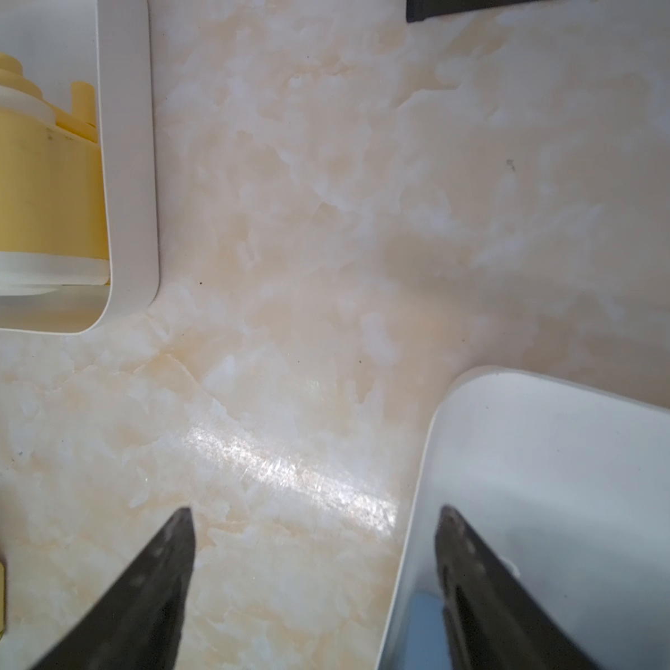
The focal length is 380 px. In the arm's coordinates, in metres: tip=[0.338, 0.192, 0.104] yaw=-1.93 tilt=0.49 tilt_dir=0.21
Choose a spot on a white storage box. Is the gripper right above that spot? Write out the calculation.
White storage box: at (71, 40)
Spot straight below the gripper: (370, 424)
Gap right in the image ≈ -0.177 m
Gap up in the image ≈ 0.197 m
Image right, in the arm's axes = (cos(yaw), sin(yaw)) = (cos(-1.93), sin(-1.93)) = (-0.352, -0.936)
Image up, in the arm's axes = (-sin(yaw), cos(yaw)) = (0.936, -0.352)
Move = gap right · image right + gap up · image up = -0.177 · (-0.352, -0.936) + 0.197 · (0.936, -0.352) = (0.247, 0.096) m
Goal = tip + move = (0.338, 0.192) + (0.247, 0.096) = (0.585, 0.288) m
Distance to move = √(0.247² + 0.096²) = 0.265 m
Lined up (within 0.02 m)? 0.265 ≥ 0.02, so no
